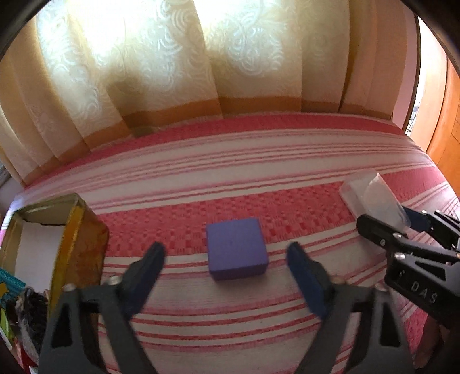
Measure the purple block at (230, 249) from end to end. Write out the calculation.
Real size ≈ 3.7 cm
Endpoints: (208, 252), (265, 245)
Size in the image = √((265 - 208)² + (252 - 245)²) = 57 px
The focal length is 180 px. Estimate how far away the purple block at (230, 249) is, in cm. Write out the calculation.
Depth = focal length × real size / size in the image = 180 × 3.7 / 57 = 11.7 cm
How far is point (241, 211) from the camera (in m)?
0.15
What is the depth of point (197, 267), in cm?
12.2
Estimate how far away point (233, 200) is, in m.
0.16
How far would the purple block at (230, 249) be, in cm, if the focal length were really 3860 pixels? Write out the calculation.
Depth = focal length × real size / size in the image = 3860 × 3.7 / 57 = 250.6 cm
